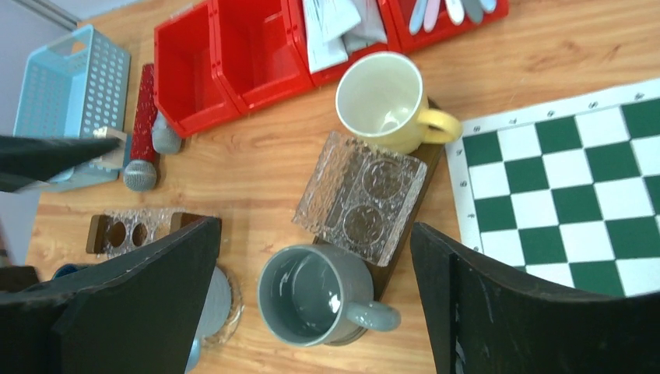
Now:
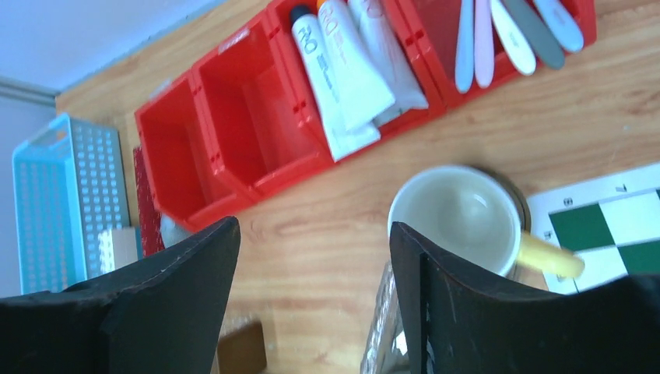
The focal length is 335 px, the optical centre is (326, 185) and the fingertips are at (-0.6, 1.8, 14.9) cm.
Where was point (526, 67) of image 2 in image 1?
[457, 17]
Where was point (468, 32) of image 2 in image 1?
out of view
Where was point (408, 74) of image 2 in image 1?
[377, 16]
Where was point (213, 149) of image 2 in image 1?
[216, 56]
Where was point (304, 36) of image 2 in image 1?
out of view
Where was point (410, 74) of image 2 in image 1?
[378, 16]
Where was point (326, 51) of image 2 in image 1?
out of view
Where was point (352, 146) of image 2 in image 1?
[326, 62]
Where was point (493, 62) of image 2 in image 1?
[437, 15]
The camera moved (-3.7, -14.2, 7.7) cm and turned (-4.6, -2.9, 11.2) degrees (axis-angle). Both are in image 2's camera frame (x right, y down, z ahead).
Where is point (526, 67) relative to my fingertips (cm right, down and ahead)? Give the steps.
Match in image 1: (457, 17)
Lens distortion: small
Corrected for the turn = (457, 17) rotated by (4.6, 2.9, -11.2) degrees = (443, -48)
Parallax in y = -48 - 67 = -115 px
Pixels from centre = -48 - 185 = -233 px
Depth = (focal length × move down - pixels from centre × move ahead) / parallax = (335 × (-14.2) - (-233) × 7.7) / (-115) = (-4757 - (-1794.1)) / (-115) = -2962.9 / (-115) = 25.8 cm
Right of the camera ≈ 15.6 cm
Down from the camera ≈ -9.2 cm
From the fingertips = (right, down, depth) - fingertips = (15.6, -9.2, 25.8) - (-0.6, 1.8, 14.9) = (16.2, -11.0, 10.9) cm
Would closing now pinch that exact spot? no
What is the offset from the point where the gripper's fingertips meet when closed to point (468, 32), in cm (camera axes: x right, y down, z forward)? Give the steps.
Match in image 1: out of view, so can't triangulate
Depth ≈ 29.0 cm
Right of the camera = (x - centre x) × depth / focal length = (468 - 326) × 29.0 / 335 = 12.3 cm
Down from the camera = (y - centre y) × depth / focal length = (32 - 185) × 29.0 / 335 = -13.2 cm
From the fingertips = (right, down, depth) - fingertips = (12.3, -13.2, 29.0) - (-0.6, 1.8, 14.9) = (12.9, -15.0, 14.1) cm
Would closing now pinch that exact spot? no
